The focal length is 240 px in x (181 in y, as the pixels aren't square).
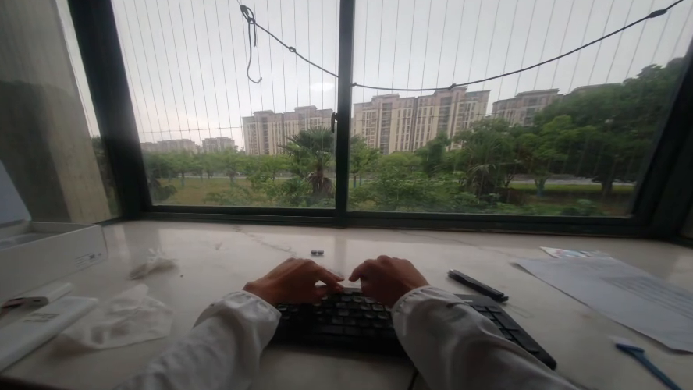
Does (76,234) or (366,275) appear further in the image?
(76,234)

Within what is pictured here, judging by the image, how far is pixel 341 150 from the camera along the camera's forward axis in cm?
85.3

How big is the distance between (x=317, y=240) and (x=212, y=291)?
37.6 cm

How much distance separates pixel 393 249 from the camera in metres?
0.678

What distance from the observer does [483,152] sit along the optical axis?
8055 mm

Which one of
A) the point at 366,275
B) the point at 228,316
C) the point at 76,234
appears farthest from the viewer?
the point at 76,234

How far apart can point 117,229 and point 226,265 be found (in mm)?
943

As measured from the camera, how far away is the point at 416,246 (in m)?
0.708

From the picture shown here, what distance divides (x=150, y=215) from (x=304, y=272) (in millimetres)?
1131

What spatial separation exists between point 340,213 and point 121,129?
103.1 centimetres

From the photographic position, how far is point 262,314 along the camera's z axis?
11.02 inches

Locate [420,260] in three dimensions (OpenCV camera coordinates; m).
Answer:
(0.174, 0.210, 0.611)

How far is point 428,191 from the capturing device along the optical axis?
556.0 cm

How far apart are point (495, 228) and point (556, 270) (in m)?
0.352

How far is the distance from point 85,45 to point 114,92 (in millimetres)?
187

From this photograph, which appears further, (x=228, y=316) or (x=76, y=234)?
(x=76, y=234)

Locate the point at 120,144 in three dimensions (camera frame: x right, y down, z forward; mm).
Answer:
(-980, -298, 908)

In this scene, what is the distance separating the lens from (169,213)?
1.066 m

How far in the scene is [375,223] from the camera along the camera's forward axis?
0.924m

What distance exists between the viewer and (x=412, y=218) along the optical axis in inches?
36.66

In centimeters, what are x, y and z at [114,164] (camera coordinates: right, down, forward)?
(-103.3, -18.8, 92.1)

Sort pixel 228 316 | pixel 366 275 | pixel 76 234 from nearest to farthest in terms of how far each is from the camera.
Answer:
pixel 228 316, pixel 366 275, pixel 76 234
